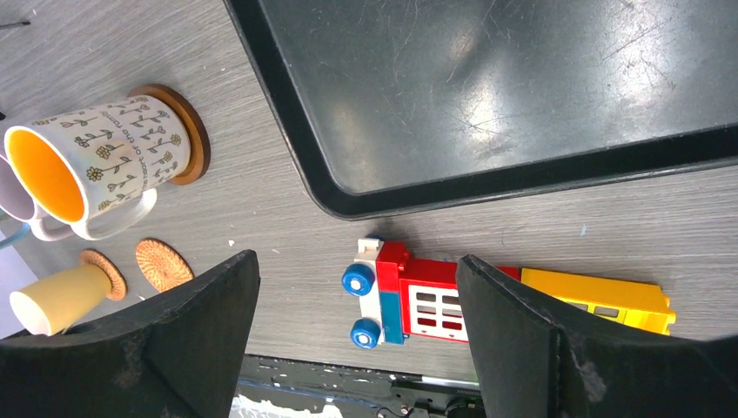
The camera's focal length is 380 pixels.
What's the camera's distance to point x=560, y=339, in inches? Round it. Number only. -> 3
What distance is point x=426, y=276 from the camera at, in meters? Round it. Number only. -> 0.32
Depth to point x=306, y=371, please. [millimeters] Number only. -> 525
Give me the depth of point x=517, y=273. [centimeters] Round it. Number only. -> 31
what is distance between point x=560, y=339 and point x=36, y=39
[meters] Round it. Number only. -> 0.58
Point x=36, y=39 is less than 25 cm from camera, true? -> No
